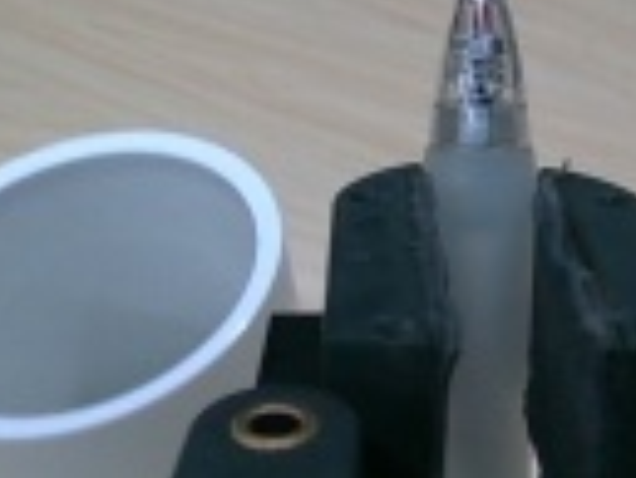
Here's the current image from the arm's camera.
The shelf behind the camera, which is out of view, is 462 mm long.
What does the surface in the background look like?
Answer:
Light wood grain
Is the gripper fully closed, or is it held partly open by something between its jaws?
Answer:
Partly open, around an object
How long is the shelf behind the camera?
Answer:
The shelf behind the camera is 462 mm long.
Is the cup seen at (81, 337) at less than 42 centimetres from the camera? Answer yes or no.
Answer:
Yes.
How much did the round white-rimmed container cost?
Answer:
I can't tell the container's price from the photo.
